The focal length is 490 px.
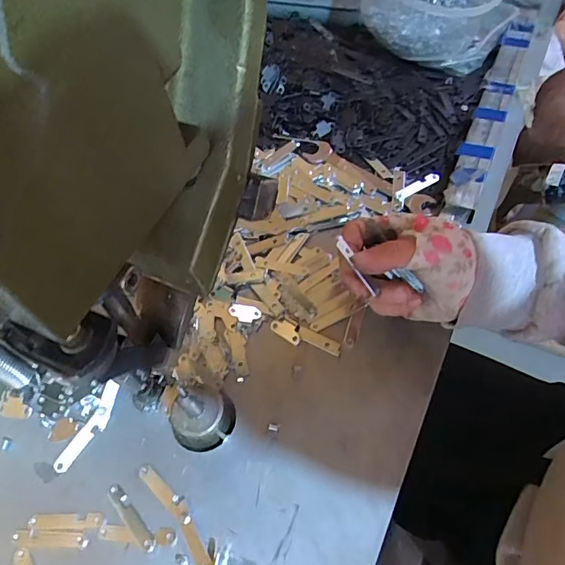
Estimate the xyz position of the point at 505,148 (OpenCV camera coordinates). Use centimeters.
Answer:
(21.5, -12.9, 47.3)

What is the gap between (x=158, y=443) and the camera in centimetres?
36.8

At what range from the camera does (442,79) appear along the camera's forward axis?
555mm

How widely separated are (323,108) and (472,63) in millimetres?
185

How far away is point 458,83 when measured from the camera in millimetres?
552

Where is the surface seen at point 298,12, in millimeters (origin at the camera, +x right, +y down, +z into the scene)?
(20, -351, 639)

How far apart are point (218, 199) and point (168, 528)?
0.787 feet

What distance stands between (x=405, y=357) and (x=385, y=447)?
0.232 feet

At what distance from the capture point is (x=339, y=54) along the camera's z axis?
585 mm

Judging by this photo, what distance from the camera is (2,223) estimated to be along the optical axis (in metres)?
0.122

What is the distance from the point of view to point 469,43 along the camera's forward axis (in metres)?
0.555

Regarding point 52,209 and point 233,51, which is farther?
point 233,51

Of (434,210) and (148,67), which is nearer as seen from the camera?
(148,67)

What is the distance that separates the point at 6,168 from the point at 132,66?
5.1cm

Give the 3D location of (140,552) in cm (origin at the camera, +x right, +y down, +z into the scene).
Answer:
(-9.5, 18.0, 32.8)

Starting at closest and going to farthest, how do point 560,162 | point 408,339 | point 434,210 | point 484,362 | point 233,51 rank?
point 233,51, point 408,339, point 434,210, point 484,362, point 560,162

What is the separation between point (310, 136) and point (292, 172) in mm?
59

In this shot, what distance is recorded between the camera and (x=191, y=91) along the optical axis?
0.205 metres

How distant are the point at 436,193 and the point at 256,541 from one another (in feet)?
1.098

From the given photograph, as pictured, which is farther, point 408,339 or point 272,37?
point 272,37

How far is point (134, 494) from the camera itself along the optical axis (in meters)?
0.349

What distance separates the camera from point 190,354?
40.1 centimetres

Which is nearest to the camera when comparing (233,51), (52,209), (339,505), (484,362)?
(52,209)
